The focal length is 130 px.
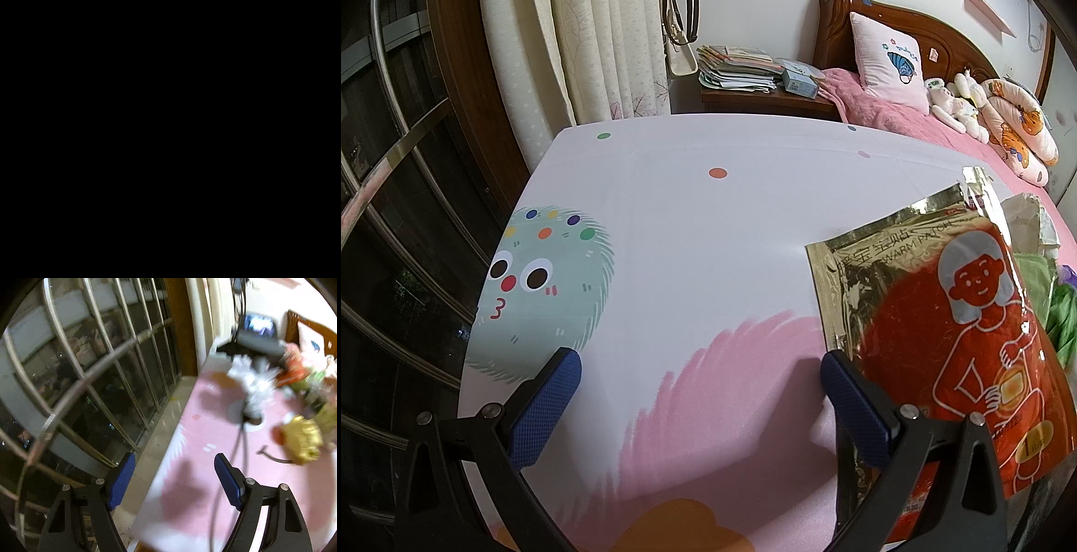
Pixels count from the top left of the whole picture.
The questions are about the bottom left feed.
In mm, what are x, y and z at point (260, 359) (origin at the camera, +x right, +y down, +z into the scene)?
(138, -94, 146)

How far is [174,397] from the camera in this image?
0.766 metres

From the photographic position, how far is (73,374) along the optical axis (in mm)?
229

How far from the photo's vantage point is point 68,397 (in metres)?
0.229

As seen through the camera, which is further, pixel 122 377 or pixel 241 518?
pixel 122 377

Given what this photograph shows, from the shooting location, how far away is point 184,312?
1.608 ft

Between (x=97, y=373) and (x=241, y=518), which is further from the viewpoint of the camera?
(x=97, y=373)

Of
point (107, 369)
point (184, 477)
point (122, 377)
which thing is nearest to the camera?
point (184, 477)

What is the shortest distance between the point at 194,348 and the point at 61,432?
738 millimetres

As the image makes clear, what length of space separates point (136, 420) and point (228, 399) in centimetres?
36.5

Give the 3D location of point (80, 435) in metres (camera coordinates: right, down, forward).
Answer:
(-0.234, 0.037, 0.274)

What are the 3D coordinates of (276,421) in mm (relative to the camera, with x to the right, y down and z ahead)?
(187, 0, 172)

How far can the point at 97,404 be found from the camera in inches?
12.15

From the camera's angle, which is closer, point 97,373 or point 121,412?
point 97,373

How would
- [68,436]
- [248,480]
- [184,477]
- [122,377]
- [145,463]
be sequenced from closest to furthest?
[248,480], [184,477], [68,436], [122,377], [145,463]

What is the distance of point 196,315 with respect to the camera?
18.48 inches

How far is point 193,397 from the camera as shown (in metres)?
0.239

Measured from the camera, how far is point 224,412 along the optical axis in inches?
8.17

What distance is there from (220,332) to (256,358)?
535mm

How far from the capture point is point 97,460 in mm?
349

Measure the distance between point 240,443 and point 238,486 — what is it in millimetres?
124

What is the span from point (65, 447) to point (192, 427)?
11.94 inches

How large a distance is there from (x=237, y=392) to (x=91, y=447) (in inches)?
15.44
